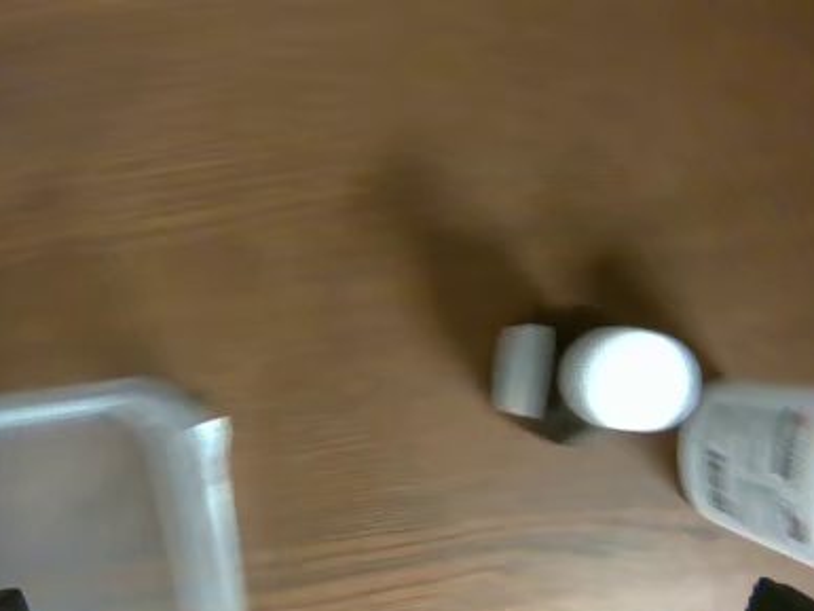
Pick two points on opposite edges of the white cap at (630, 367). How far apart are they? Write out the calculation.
Physical size ≈ 3.1 cm
Opposite edges: (624, 430), (634, 329)
Apparent size = sqrt((634 - 624)^2 + (430 - 329)^2) = 101 px
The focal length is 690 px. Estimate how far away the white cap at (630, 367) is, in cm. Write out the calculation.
Distance = focal length * physical size / apparent size = 690 * 3.1 / 101 = 21.2 cm
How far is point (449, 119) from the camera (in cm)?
30.5
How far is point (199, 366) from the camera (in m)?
0.304
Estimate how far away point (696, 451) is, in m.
0.299
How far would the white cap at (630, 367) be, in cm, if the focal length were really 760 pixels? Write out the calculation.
Distance = focal length * physical size / apparent size = 760 * 3.1 / 101 = 23.3 cm
